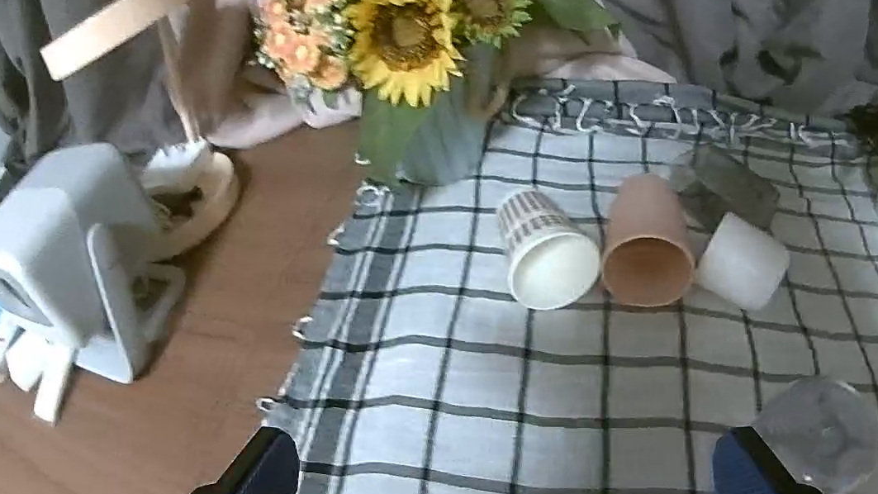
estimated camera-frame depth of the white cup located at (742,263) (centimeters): 36.8
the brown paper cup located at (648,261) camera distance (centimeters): 41.6
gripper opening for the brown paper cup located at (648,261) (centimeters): 6.2
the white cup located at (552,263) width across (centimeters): 6.6
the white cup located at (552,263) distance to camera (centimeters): 39.1
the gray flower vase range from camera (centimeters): 49.1
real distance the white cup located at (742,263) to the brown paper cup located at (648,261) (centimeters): 8.1
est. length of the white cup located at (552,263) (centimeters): 9.9
